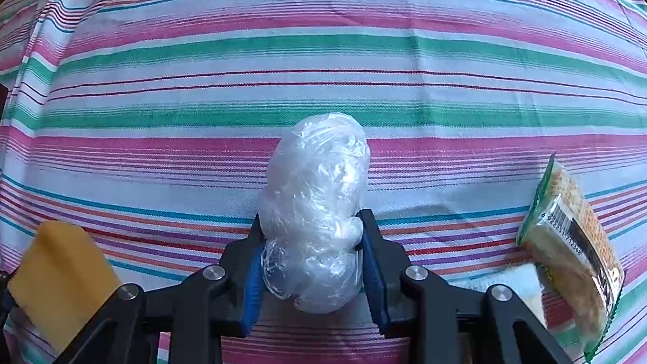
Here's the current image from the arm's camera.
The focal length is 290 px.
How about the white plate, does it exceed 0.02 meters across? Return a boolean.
No white plate in view, so I can't say.
Check whether the camera can see a white plastic-wrapped ball. Return a boolean.
True
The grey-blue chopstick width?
I can't see the grey-blue chopstick here.
